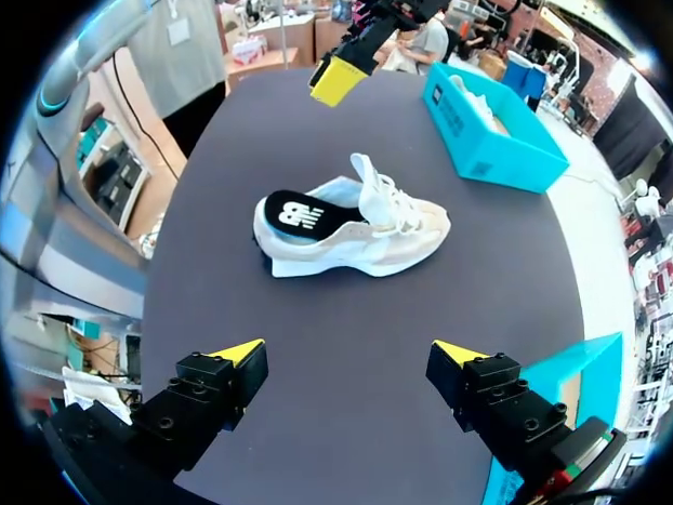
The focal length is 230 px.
Distance between the spot at (166, 173) and the shoebox near (491, 142) please
=> approximately 217.9 cm
Please tell me the depth of the shoe near (352, 225) as seen from the camera.
=> approximately 24.9 cm
Camera-to-shoebox near (491, 142) range?
=> approximately 31.6 cm
